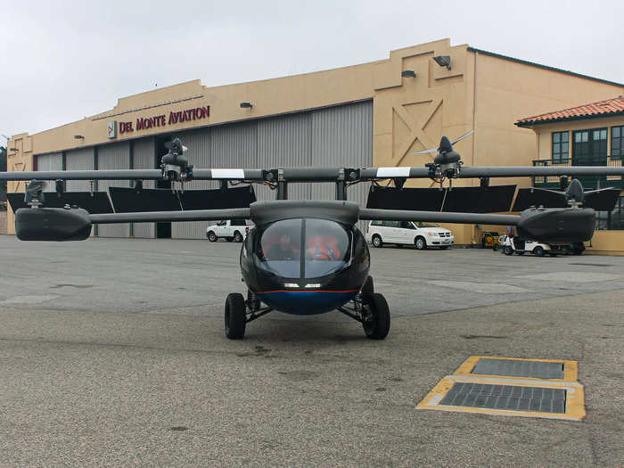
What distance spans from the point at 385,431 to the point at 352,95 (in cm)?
3565

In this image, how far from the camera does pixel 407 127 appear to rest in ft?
120

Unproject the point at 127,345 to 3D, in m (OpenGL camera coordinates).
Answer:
(-2.71, -1.63, -8.92)

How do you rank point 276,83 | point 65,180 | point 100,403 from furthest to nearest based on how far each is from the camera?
point 276,83 > point 65,180 > point 100,403

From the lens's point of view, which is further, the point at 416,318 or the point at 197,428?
the point at 416,318

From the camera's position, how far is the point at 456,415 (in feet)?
18.4

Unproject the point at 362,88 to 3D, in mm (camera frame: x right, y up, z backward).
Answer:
(3192, 9210, -38656)

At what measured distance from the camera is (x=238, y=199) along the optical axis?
467 inches

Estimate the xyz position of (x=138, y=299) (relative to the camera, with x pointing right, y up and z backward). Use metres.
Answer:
(-4.02, -1.53, -14.12)

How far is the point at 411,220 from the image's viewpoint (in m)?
10.6

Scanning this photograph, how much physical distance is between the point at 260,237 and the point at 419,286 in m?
8.84

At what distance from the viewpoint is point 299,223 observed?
28.1 ft

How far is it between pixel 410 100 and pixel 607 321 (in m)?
27.3

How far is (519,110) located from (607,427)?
3381 cm

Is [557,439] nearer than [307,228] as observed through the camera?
Yes

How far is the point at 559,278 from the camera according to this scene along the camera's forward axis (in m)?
18.6

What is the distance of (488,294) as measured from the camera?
14.9m

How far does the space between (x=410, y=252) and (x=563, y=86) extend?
1684cm

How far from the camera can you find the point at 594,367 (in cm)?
746

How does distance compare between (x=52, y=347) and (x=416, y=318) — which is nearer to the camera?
(x=52, y=347)

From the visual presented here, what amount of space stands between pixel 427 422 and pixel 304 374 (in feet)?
6.88

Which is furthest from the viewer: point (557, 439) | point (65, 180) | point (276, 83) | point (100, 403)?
point (276, 83)

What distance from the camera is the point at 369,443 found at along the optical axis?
490 cm
